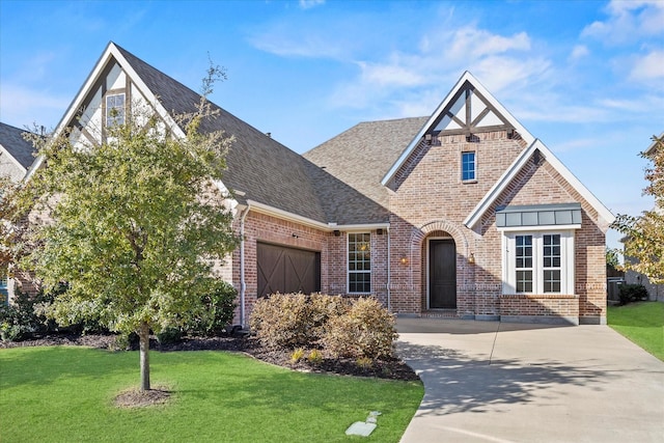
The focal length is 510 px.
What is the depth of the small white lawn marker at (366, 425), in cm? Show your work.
Opposite edges: (346, 435), (380, 412)
Real size parallel to the image plane ≈ 46.1 cm
Size in the image = sqrt((380 - 346)^2 + (435 - 412)^2) = 41 px
Distance from the camera = focal length * real size / size in the image = 510 * 46.1 / 41 = 573.4 cm
